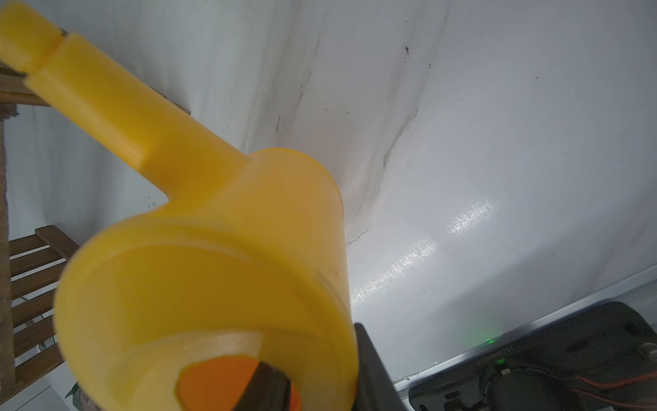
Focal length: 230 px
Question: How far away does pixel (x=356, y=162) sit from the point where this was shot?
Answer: Somewhere near 21.2 centimetres.

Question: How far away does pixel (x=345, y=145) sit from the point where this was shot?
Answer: Somewhere near 21.1 centimetres.

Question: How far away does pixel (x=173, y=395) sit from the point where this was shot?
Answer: Somewhere near 7.5 centimetres.

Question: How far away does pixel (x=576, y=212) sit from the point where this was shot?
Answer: Somewhere near 17.2 centimetres.

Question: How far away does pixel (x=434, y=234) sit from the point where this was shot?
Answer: Somewhere near 20.6 centimetres.

